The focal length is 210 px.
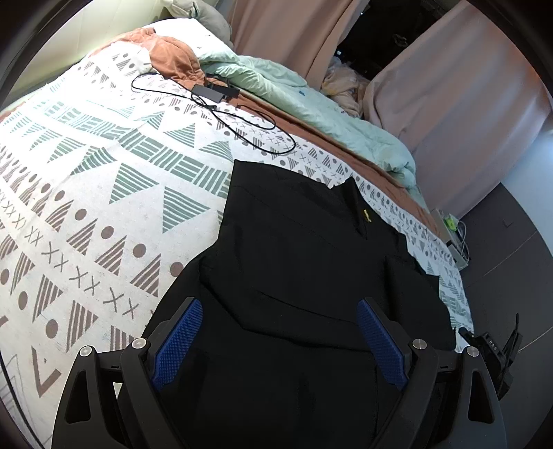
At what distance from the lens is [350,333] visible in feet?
0.778

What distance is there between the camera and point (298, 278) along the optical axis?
0.247 metres

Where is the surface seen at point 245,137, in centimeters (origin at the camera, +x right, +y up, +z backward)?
(-6.9, 21.5, -41.2)

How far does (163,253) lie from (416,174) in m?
1.594

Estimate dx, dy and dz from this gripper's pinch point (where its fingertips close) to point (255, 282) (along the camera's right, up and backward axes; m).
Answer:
(-0.022, -0.007, -0.082)

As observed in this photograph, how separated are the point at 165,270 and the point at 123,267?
4.4 cm

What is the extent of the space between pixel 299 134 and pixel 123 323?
2.011 feet

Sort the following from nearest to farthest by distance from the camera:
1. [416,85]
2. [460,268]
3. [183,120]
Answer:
[183,120] → [416,85] → [460,268]

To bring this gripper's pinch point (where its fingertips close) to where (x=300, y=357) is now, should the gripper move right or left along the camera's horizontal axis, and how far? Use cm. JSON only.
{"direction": "right", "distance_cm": 2.3}

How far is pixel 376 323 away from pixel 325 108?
1.079 metres

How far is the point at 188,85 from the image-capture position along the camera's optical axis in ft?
1.463

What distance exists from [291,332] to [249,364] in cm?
5.7

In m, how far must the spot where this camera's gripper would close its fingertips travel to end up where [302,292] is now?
0.114

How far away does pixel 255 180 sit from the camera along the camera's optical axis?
0.315 m

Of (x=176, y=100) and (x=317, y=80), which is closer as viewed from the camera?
(x=176, y=100)

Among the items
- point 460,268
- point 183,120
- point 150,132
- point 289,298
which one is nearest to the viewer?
point 289,298

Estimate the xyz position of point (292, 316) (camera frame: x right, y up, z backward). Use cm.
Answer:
(1.5, -8.0, -21.4)

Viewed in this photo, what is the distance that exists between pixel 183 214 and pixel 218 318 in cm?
13.2

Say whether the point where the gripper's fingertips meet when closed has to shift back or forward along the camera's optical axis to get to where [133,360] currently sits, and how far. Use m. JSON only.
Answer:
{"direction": "back", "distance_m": 0.073}

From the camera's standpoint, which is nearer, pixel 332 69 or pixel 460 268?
pixel 332 69

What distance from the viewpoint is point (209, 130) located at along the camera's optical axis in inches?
14.40

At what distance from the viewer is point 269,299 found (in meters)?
0.211

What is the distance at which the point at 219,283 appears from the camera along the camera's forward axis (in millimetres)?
191

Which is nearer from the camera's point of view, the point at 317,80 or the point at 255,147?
the point at 255,147

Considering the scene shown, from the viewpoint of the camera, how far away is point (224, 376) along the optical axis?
0.146 meters

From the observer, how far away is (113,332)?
4.93 inches

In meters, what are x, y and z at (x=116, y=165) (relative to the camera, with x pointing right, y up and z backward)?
(-0.218, 0.101, -0.216)
